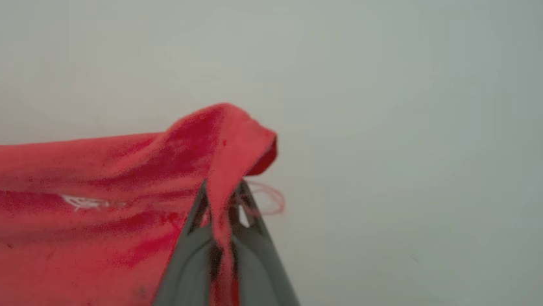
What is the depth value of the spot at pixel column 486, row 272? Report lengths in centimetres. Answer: The depth is 32.1 centimetres.
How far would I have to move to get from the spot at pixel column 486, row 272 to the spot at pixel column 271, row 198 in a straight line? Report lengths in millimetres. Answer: Looks like 214 millimetres.
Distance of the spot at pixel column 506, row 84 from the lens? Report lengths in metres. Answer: About 0.251 metres.
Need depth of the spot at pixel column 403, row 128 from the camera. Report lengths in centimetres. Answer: I'd say 26.6 centimetres.
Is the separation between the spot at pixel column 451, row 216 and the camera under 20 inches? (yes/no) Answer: yes
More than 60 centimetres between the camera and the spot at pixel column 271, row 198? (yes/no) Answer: no
